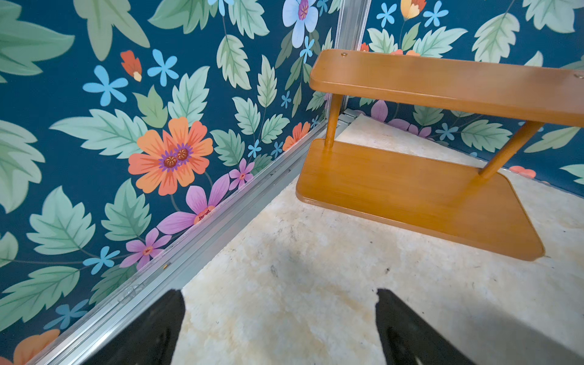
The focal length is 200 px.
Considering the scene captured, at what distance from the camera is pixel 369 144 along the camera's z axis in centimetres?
38.6

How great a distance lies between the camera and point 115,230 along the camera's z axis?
0.239 m

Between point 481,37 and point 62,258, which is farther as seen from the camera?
point 481,37

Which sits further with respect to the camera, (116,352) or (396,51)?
(396,51)

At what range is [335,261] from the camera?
0.797ft

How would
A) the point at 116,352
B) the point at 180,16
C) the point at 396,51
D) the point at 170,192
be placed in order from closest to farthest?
the point at 116,352 < the point at 180,16 < the point at 170,192 < the point at 396,51

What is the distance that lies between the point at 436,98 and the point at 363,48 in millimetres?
271

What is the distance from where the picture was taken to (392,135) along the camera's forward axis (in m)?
0.404

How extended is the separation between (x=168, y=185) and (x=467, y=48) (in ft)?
1.564

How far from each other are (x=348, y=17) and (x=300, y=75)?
0.128 meters

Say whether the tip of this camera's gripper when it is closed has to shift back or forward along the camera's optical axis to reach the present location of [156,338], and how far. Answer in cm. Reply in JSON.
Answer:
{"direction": "back", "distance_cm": 2.0}

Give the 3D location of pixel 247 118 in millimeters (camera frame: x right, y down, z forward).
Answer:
(-57, -96, 321)

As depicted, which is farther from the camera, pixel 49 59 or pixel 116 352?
pixel 49 59

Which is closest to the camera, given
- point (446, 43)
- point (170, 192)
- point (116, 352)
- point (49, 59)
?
point (116, 352)

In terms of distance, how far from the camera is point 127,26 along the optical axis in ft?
0.555

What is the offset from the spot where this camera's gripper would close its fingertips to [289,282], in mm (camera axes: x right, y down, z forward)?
(6, 53, 134)

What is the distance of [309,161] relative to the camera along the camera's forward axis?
1.124 ft

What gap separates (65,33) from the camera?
146 millimetres

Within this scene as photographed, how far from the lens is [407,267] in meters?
0.237

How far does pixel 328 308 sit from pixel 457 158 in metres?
0.333

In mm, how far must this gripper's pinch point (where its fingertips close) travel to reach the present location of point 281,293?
140

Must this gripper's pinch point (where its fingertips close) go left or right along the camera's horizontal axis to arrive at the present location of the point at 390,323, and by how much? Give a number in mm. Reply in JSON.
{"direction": "right", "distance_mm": 44}

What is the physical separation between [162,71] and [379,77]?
224 millimetres

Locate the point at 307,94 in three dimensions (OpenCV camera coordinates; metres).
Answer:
(0.048, -0.168, 0.410)

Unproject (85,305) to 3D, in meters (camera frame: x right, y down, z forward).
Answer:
(-0.244, 0.141, 0.250)

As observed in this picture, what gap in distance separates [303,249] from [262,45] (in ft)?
0.857

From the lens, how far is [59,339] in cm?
23.2
